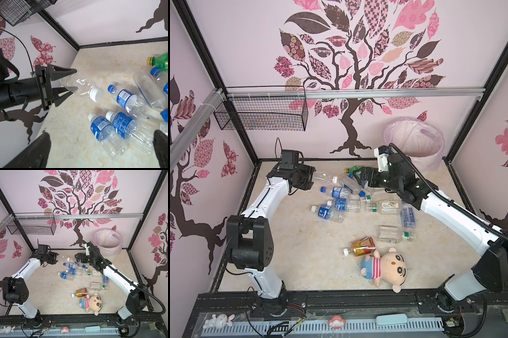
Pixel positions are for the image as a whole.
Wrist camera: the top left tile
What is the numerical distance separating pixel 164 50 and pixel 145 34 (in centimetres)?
12.3

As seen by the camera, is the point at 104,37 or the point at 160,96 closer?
the point at 160,96

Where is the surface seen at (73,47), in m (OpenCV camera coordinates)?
(-0.072, -0.256, 0.789)

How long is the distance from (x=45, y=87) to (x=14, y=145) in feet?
1.881

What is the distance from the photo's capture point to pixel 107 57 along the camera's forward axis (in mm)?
539

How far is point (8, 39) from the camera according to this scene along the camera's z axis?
22.46 inches

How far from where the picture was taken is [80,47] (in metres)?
0.798

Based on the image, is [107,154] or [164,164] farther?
[107,154]

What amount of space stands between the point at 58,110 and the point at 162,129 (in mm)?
509

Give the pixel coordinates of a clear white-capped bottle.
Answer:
(80,86)

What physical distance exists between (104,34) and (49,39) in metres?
0.347

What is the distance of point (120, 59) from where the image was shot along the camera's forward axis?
18.84 inches

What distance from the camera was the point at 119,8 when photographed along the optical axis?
400mm

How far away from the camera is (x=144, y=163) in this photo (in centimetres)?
28.3

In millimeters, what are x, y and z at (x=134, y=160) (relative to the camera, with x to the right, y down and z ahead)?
(148, 207, 300)

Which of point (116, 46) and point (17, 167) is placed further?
point (116, 46)

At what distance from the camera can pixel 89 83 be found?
26.9cm

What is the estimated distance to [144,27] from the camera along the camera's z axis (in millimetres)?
411
